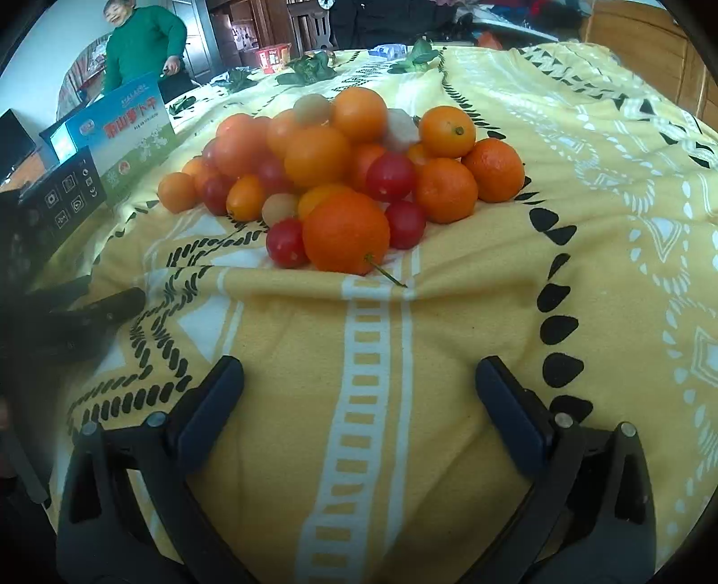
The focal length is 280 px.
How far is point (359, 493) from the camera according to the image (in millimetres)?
65

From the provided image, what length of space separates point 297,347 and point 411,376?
44 millimetres

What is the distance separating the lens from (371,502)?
0.06 metres

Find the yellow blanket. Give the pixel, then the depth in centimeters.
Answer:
(583, 269), 9.4 centimeters

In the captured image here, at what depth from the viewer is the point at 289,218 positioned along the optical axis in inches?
5.65

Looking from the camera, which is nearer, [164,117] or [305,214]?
[305,214]

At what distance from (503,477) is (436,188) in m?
0.13

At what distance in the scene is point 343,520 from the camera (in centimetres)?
6.0

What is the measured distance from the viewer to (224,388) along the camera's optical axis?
80 millimetres

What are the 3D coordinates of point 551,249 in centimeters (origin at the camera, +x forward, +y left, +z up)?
(9.0, -8.0, 1.5)

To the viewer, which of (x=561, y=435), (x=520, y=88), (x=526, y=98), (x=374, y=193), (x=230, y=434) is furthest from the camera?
(x=520, y=88)

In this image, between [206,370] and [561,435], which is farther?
[206,370]

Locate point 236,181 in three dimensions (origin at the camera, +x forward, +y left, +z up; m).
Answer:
(0.167, 0.081, 0.072)

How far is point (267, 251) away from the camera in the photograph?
14.8cm

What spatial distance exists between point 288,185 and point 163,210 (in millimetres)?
141

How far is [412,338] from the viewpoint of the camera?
0.315 ft

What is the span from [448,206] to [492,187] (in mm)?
32

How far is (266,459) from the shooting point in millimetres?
71
